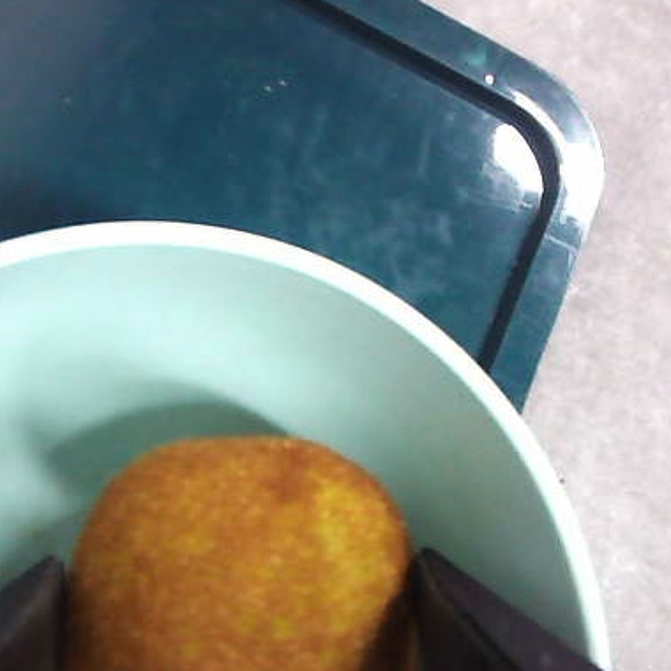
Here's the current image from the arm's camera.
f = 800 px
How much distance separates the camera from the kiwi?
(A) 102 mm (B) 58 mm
(A) 102 mm

